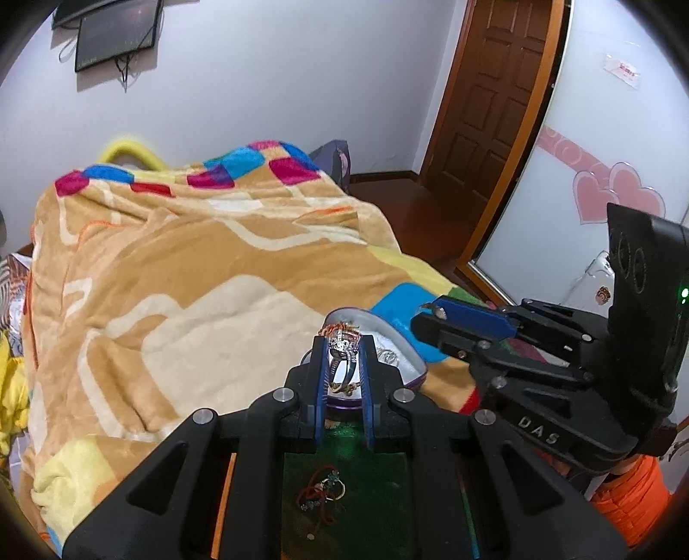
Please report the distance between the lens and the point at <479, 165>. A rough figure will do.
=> Approximately 157 cm.
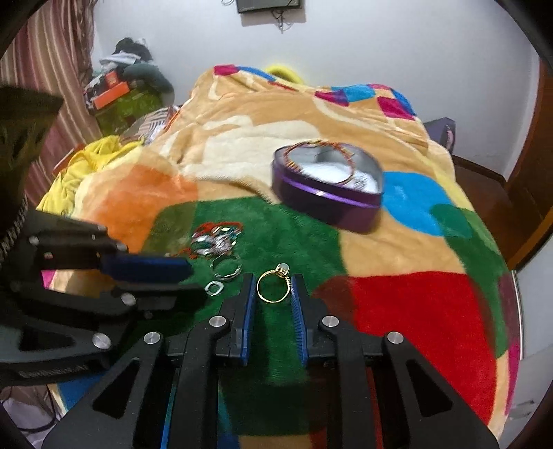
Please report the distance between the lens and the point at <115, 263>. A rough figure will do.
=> Approximately 10 cm.
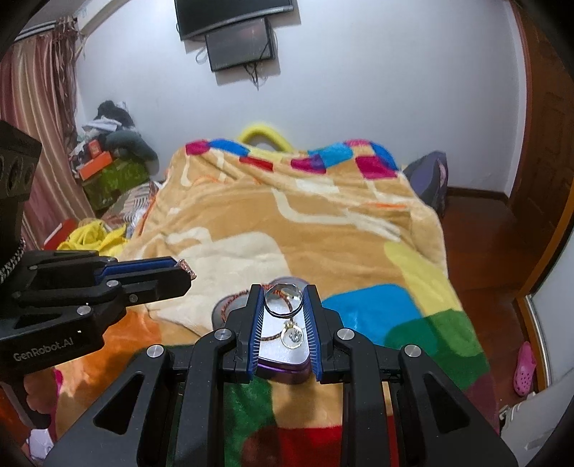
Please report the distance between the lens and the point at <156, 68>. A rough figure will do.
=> Approximately 105 cm.
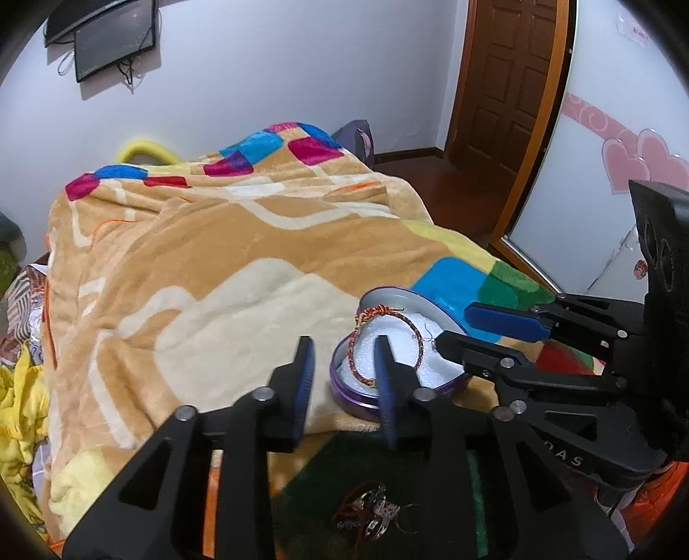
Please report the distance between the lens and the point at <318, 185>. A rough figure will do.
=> Approximately 51 cm.
